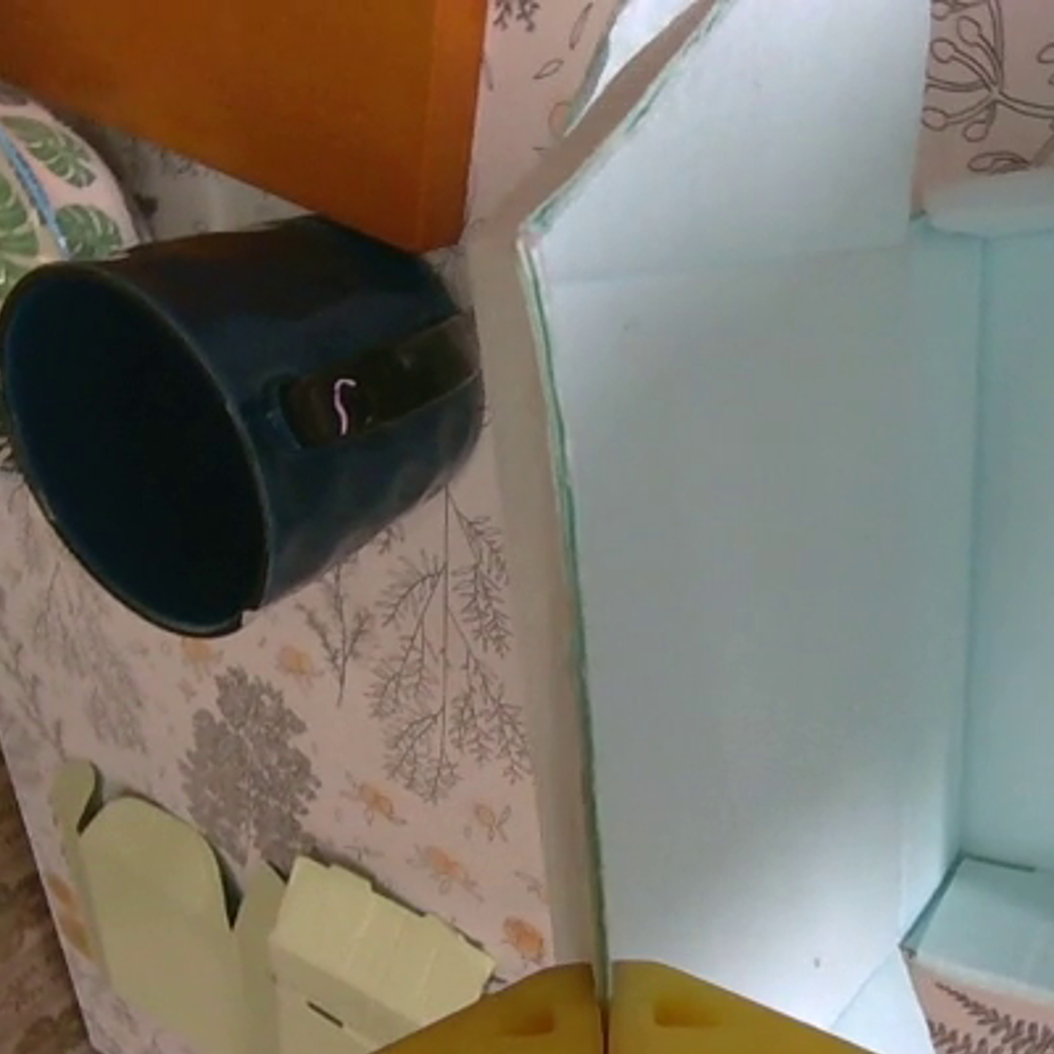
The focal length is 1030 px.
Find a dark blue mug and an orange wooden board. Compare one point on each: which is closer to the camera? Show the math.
Dark blue mug: at (230, 401), depth ≈ 20.6 cm
Orange wooden board: at (335, 104), depth ≈ 24.2 cm
Depths: 20.6 < 24.2
Closer to the camera: dark blue mug
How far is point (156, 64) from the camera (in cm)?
26.3
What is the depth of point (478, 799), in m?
0.368
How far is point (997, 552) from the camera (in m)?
0.219
